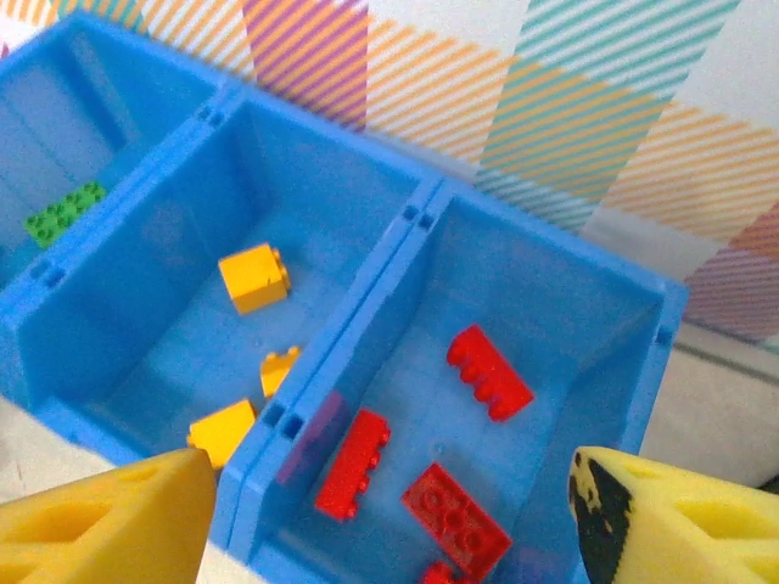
**Shove the green lego at x=50, y=224 away from the small red lego at x=485, y=370: does it go right or left in this picture?**
left

**When the green lego at x=50, y=224 is pulled away from the small red lego at x=485, y=370, which side of the green lego at x=50, y=224 goes first, right or left?**
left

